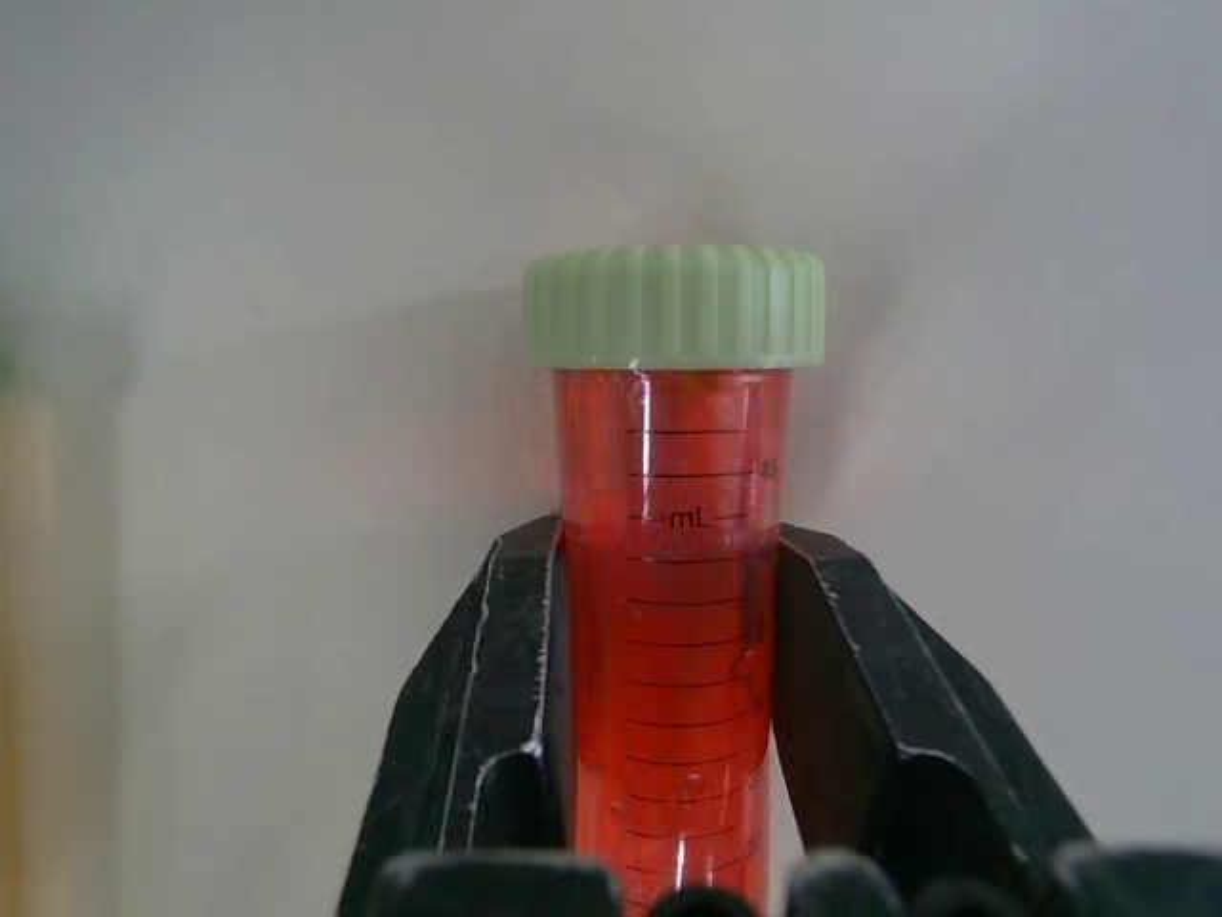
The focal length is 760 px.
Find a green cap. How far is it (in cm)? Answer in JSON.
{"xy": [655, 306], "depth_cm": 7.7}
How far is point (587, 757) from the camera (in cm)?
9.2
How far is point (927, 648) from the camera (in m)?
0.068
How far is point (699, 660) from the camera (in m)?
0.084
